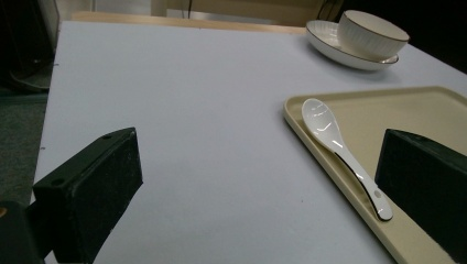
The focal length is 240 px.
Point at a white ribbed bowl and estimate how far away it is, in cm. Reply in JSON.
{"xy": [371, 37], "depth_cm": 37.5}
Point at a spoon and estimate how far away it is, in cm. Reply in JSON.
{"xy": [318, 116], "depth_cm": 25.9}
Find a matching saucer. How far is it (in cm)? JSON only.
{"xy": [322, 30], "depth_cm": 50.3}
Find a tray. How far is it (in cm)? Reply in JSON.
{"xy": [423, 111], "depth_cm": 36.0}
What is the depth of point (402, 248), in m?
0.18
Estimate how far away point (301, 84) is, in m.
0.35
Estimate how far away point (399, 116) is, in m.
0.33
